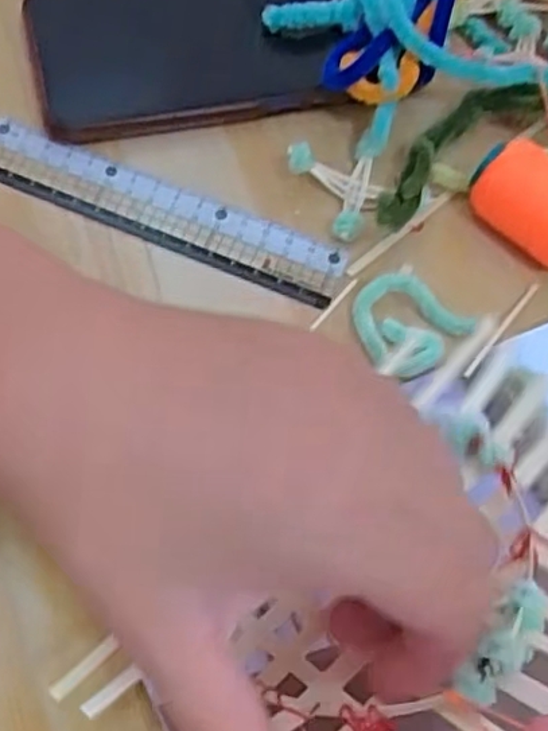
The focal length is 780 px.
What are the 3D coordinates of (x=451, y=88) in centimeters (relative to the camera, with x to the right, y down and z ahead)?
(7.2, -11.1, 38.4)

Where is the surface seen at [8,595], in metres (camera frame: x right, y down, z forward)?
(-0.091, 0.079, 0.247)

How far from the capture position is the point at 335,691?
8.08 inches

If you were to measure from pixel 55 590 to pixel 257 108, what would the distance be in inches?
8.72

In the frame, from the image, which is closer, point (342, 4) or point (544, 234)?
point (544, 234)

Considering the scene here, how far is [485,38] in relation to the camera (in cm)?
39.7

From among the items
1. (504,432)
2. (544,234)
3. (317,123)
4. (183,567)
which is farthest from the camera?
(317,123)

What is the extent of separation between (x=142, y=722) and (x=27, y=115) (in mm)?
258

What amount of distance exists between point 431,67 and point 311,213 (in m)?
0.07

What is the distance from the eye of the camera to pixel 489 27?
40.6 centimetres

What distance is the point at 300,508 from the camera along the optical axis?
0.16m

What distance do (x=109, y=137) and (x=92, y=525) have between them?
22.5 cm

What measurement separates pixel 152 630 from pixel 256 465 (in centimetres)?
4.6

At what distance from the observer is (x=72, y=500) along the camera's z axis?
16.8cm

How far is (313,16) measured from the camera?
37.9 centimetres

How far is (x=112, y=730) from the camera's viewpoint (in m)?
0.23

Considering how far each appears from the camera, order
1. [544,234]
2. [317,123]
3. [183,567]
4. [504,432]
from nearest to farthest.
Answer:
1. [183,567]
2. [504,432]
3. [544,234]
4. [317,123]

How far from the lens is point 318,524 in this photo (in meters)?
0.16

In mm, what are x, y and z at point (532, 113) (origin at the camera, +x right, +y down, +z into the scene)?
(104, -97, 377)

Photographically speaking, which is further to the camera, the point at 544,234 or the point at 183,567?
the point at 544,234

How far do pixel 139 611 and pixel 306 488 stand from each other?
0.05m

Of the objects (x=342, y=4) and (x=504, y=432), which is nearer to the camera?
(x=504, y=432)

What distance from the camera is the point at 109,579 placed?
0.553 ft
